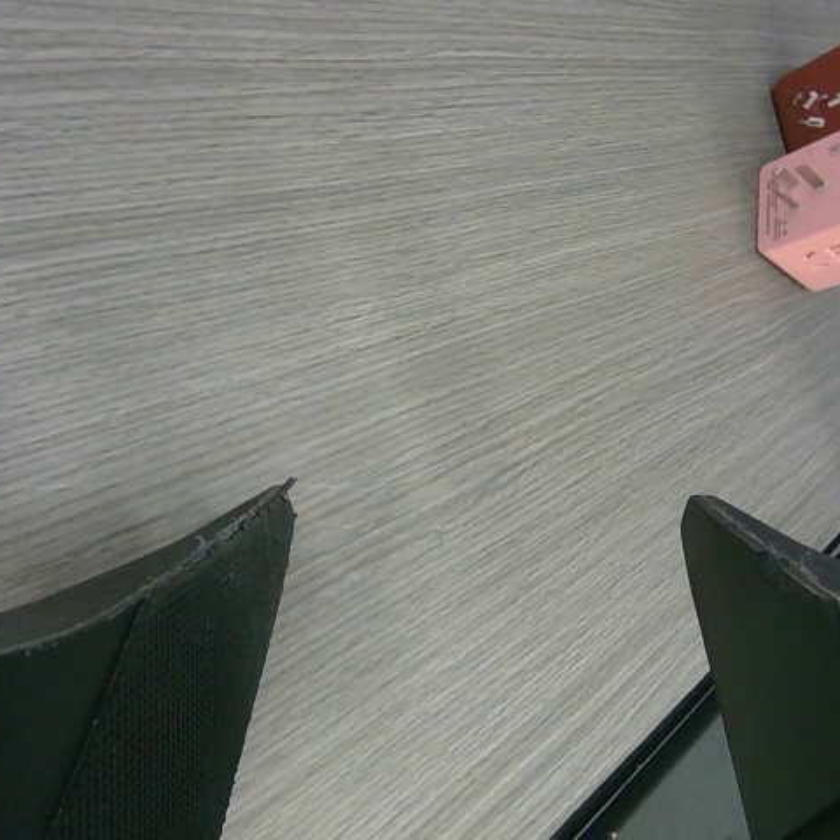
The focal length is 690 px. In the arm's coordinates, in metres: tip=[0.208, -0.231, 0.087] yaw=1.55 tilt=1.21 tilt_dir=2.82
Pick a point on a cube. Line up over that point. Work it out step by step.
Cube: pixel (832, 217)
Going straight down, the gripper lands at: (337, 529)
Error right in the picture ≈ 0.244 m
Error up in the picture ≈ 0.170 m
Picture right, in the arm's axes = (cos(yaw), sin(yaw)) = (cos(1.55), sin(1.55)) = (0.021, 1.000)
Picture up, in the arm's axes = (-sin(yaw), cos(yaw)) = (-1.000, 0.021)
Move = error right * picture right + error up * picture up = 0.244 * (0.021, 1.000) + 0.170 * (-1.000, 0.021) = (-0.165, 0.248) m
Target = tip + move = (0.208, -0.231) + (-0.165, 0.248) = (0.043, 0.017) m
Distance to move = sqrt((-0.165)^2 + 0.248^2) = 0.298 m
Already lined up (within 0.02 m)? 0.298 >= 0.02, so no
